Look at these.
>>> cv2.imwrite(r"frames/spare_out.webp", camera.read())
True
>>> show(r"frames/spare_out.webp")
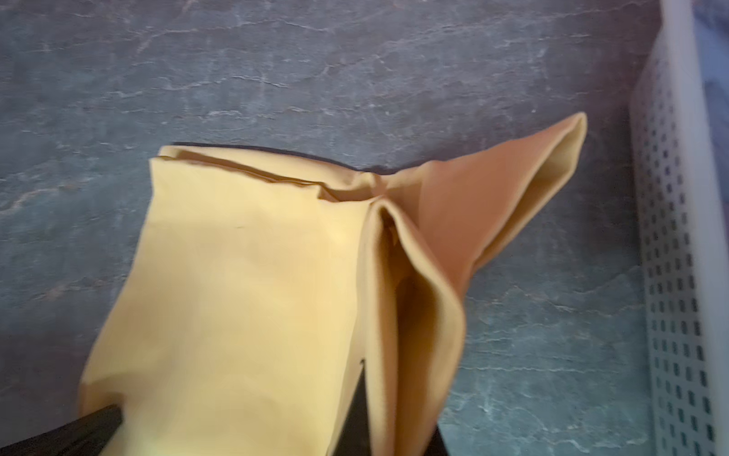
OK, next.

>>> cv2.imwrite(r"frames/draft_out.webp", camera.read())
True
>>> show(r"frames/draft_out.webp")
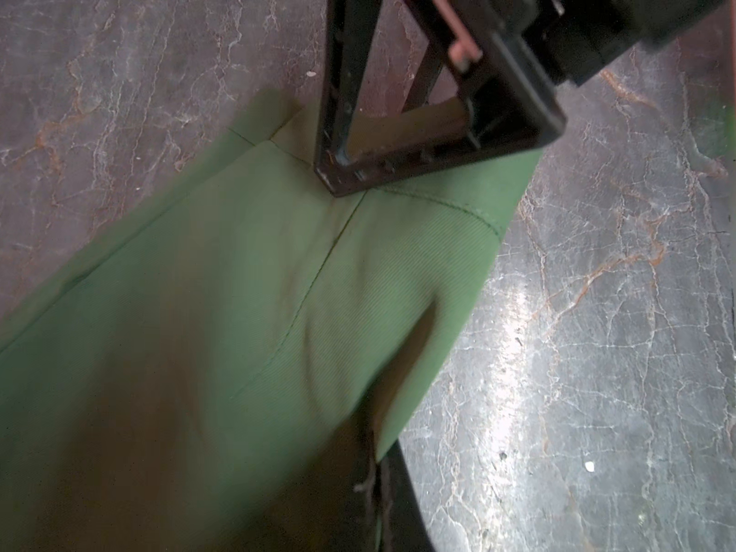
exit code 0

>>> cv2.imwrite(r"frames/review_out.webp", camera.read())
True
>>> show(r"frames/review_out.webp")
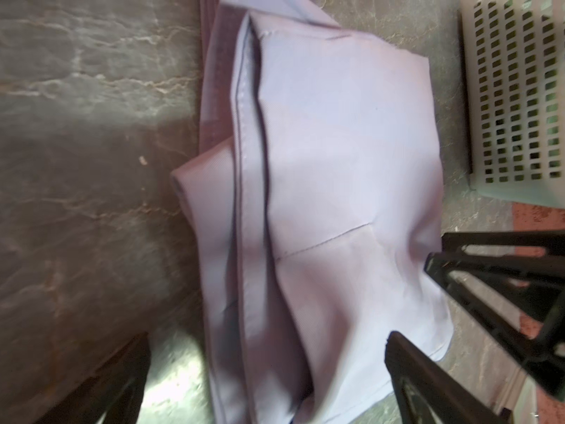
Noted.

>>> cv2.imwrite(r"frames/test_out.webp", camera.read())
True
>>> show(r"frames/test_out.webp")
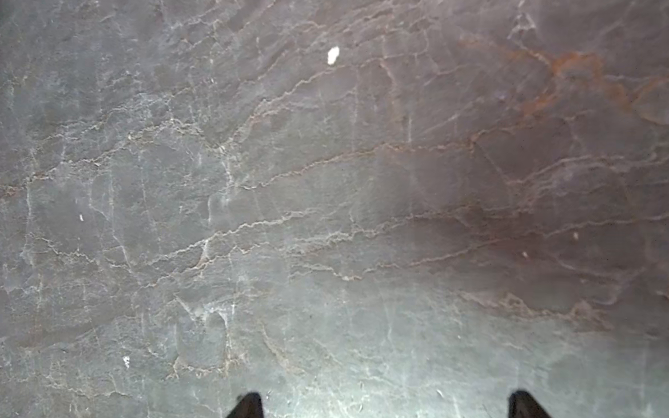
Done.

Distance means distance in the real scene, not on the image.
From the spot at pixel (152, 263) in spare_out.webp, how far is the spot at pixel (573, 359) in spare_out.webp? 34.5 centimetres
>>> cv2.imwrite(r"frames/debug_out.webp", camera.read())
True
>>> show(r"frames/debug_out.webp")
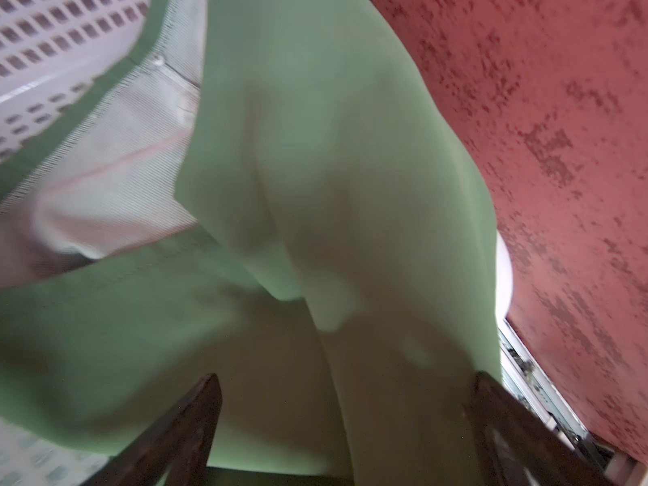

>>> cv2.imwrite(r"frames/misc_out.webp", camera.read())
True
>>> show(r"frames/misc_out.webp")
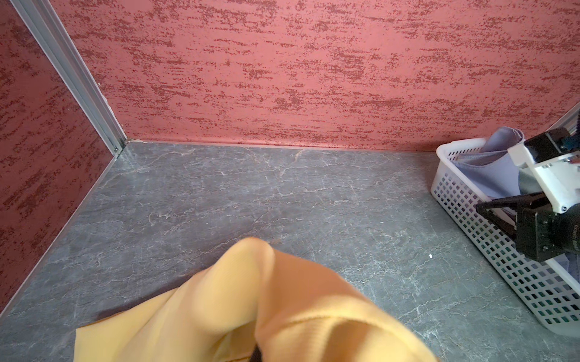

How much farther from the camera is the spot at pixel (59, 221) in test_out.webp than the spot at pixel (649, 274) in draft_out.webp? 7.3 centimetres
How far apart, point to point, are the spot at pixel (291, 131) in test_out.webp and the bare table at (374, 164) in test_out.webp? 4.3 centimetres
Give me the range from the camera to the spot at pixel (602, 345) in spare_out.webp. 21.5 centimetres
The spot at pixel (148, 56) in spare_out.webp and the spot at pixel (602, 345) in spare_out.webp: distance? 51.4 centimetres
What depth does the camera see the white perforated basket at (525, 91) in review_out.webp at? 27.2 centimetres
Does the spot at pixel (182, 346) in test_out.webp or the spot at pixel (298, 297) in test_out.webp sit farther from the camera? the spot at pixel (182, 346) in test_out.webp
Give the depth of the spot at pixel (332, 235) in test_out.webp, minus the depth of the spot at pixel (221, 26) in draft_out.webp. -3.6 centimetres
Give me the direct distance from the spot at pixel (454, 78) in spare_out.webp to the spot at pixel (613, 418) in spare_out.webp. 27.7 centimetres
